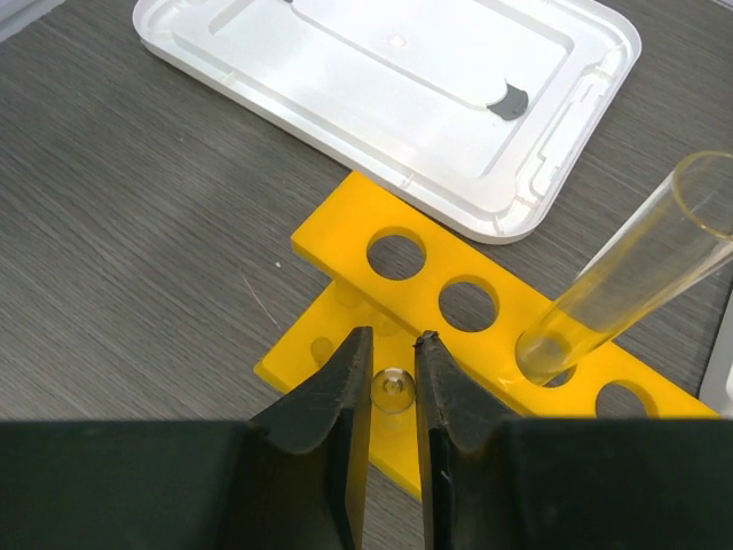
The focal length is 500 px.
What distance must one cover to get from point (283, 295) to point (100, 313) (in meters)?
0.093

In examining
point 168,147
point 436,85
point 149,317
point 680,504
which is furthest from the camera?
point 436,85

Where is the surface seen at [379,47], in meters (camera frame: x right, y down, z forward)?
(0.010, -0.156, 0.341)

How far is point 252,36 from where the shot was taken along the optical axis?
1.119 feet

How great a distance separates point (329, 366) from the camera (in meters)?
0.112

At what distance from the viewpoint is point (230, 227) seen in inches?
11.25

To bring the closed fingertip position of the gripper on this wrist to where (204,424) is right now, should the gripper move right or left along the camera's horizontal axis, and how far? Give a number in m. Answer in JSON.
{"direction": "left", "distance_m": 0.019}

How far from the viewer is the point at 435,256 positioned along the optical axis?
0.179 m

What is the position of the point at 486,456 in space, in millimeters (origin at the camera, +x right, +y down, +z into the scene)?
(10, 15, 41)

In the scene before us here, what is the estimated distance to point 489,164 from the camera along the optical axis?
302 millimetres

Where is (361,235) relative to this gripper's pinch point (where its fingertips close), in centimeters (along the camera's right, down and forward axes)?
(-0.9, -3.4, 3.3)

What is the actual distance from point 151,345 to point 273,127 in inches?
5.85

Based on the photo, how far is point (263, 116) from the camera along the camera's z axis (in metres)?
0.307

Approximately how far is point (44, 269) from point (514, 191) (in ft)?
0.865

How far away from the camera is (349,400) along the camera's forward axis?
90mm

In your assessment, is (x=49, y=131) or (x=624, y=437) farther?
(x=49, y=131)

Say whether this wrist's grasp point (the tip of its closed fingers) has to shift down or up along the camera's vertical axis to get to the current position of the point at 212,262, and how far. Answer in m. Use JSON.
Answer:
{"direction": "up", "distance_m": 0.026}

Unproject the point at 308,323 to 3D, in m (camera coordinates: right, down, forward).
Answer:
(-0.028, 0.024, 0.248)

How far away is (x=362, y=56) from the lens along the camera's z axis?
1.106ft

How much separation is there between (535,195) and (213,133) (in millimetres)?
199

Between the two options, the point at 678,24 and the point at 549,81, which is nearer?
the point at 549,81

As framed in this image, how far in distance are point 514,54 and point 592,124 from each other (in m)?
0.079

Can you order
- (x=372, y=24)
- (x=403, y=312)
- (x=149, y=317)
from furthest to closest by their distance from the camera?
(x=372, y=24), (x=149, y=317), (x=403, y=312)

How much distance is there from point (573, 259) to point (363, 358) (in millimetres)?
206

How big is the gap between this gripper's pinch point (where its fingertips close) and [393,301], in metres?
0.025

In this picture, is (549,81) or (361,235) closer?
(361,235)

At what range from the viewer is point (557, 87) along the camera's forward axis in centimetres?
32.7
